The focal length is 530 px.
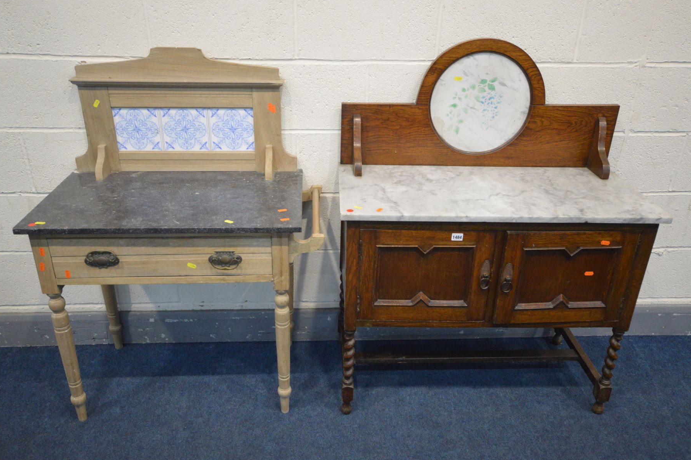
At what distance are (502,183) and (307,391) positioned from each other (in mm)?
1108

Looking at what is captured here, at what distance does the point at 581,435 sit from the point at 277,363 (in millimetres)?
1166

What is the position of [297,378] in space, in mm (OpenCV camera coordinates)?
(-200, 615, 2187)

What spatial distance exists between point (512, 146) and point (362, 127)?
583 millimetres

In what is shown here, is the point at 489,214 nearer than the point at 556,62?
Yes

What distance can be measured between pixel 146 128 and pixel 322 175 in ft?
2.26

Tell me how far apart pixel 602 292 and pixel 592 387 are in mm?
577

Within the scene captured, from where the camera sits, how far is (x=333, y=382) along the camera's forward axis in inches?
85.3

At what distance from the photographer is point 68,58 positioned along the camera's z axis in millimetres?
1882

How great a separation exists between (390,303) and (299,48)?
3.18 ft

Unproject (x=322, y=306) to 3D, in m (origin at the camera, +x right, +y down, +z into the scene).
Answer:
(-0.10, 0.35, 2.40)

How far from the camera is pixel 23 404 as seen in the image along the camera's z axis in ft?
6.65

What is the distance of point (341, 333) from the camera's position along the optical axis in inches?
91.4

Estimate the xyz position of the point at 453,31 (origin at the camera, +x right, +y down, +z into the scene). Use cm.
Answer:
(39, -71, 190)

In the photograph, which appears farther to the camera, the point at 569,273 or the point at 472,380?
the point at 472,380

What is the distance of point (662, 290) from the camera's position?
2.44m

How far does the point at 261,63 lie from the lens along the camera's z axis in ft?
6.30

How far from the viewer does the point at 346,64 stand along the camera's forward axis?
1938 millimetres

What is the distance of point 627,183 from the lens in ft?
6.25

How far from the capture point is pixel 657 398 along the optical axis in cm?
211
